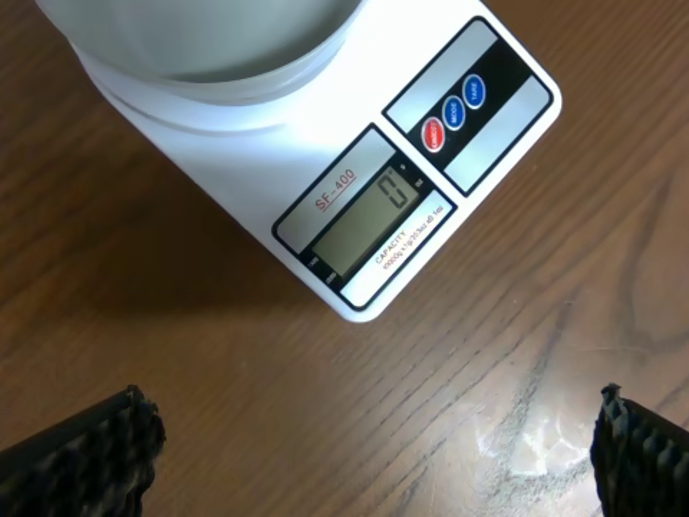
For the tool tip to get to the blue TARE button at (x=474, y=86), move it 4.4 cm to the right, 4.9 cm up and 16.1 cm forward.
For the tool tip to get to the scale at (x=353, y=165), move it 1.2 cm to the left, 1.8 cm up and 13.6 cm forward.
